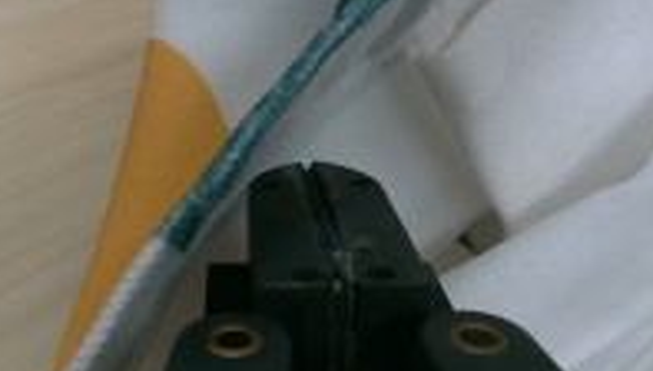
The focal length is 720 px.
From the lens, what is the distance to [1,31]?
29.0 cm

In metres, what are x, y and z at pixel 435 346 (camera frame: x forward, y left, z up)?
(0.072, -0.010, -0.016)

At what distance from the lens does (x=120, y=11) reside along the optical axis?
1.006 ft

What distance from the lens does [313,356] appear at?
0.079 metres

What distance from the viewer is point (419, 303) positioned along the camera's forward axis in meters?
0.080

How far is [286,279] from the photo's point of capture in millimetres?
79

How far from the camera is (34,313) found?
22.3 centimetres

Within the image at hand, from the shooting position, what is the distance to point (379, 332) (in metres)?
0.079

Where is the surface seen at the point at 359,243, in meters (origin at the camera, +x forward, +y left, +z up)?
(0.088, -0.004, -0.007)

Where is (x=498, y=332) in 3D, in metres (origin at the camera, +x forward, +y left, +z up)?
(0.075, -0.017, -0.015)

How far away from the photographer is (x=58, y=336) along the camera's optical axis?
221mm

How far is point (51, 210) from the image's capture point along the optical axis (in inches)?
9.67
